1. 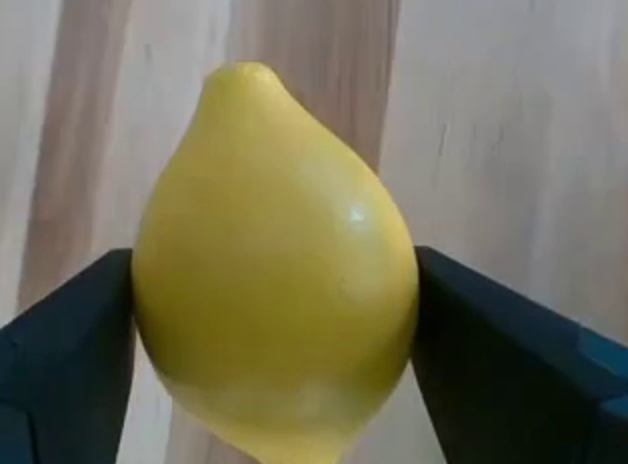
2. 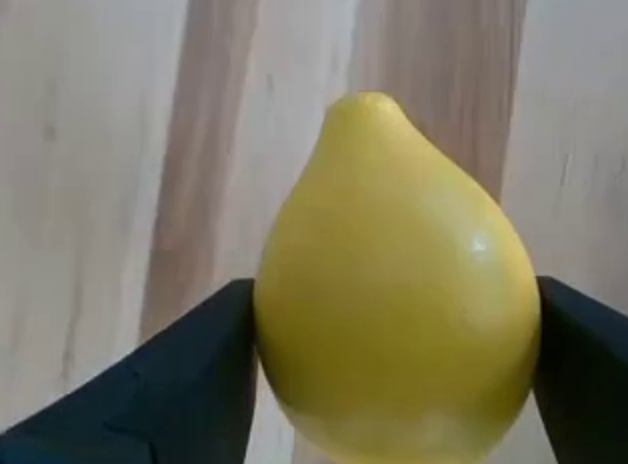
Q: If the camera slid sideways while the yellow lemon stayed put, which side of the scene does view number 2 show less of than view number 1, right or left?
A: Right.
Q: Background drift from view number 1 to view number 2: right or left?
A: Right.
